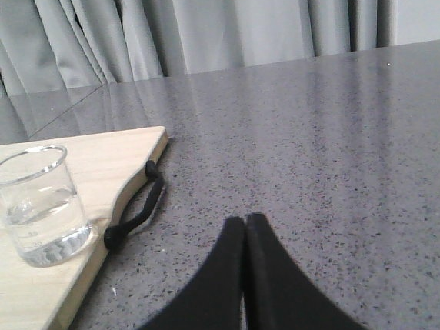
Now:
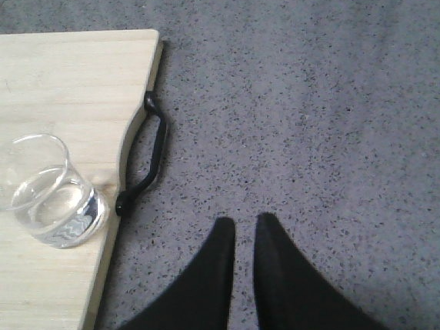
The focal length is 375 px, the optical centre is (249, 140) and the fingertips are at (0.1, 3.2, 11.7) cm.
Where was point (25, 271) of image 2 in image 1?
[0, 288]
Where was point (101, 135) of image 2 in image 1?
[102, 188]
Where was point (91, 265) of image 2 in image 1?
[69, 277]
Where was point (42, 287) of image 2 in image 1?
[14, 298]
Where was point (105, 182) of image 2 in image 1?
[98, 217]
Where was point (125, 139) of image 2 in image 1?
[123, 190]
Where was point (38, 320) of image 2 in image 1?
[2, 325]
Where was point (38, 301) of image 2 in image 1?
[6, 309]
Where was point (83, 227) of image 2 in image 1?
[67, 245]
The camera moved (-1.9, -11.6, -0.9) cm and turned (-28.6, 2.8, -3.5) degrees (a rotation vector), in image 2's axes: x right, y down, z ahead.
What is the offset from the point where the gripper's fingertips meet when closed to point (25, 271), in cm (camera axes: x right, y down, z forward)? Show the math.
In image 1: (0, 288)
Lens distortion: small
Without the rotation = (0, 288) rotated by (28.6, -2.8, 3.5) degrees = (-15, 80)
Shift in y = 80 - 271 = -191 px
Pixels from centre = 80 - 140 = -60 px
Depth = (focal length × move down - pixels from centre × move ahead) / shift = (375 × (-11.6) - (-60) × (-0.9)) / (-191) = (-4350 - 54) / (-191) = -4404 / (-191) = 23.1 cm
Right of the camera ≈ -13.7 cm
Down from the camera ≈ 7.9 cm
Offset = (right, down, depth) - fingertips = (-13.7, 7.9, 23.1) - (0.1, 3.2, 11.7) = (-13.8, 4.7, 11.4) cm
Between the fingers? no
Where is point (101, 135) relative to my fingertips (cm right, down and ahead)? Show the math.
In image 1: (102, 188)
Lens distortion: small
Without the rotation = (102, 188) rotated by (28.6, -2.8, 3.5) degrees = (72, -18)
Shift in y = -18 - 135 = -153 px
Pixels from centre = -18 - 140 = -158 px
Depth = (focal length × move down - pixels from centre × move ahead) / shift = (375 × (-11.6) - (-158) × (-0.9)) / (-153) = (-4350 - 142.2) / (-153) = -4492.2 / (-153) = 29.4 cm
Right of the camera = (x - centre x) × depth / focal length = (101 - 249) × 29.4 / 375 = -11.6 cm
Down from the camera = (y - centre y) × depth / focal length = (135 - 140) × 29.4 / 375 = -0.4 cm
Offset = (right, down, depth) - fingertips = (-11.6, -0.4, 29.4) - (0.1, 3.2, 11.7) = (-11.7, -3.6, 17.7) cm
Between the fingers? no
